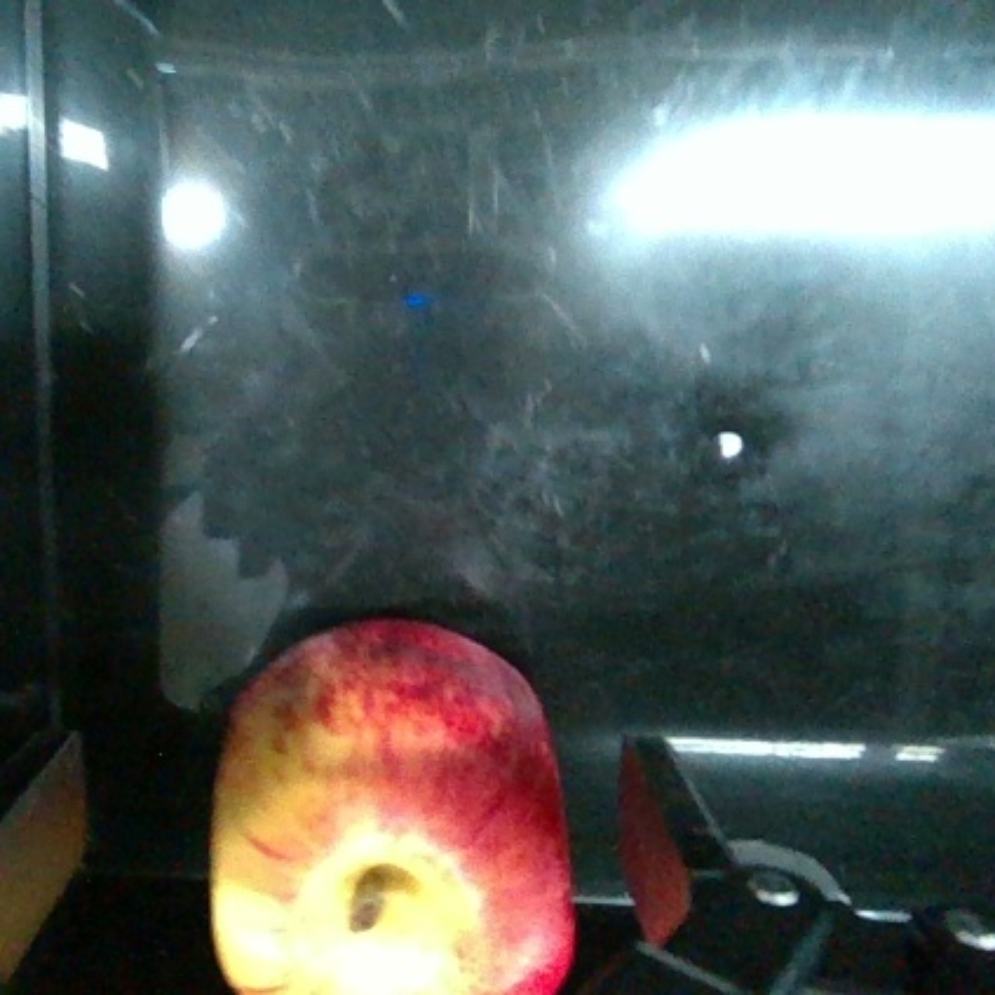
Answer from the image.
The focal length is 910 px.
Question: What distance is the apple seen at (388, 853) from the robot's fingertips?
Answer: roughly 1.0 inches

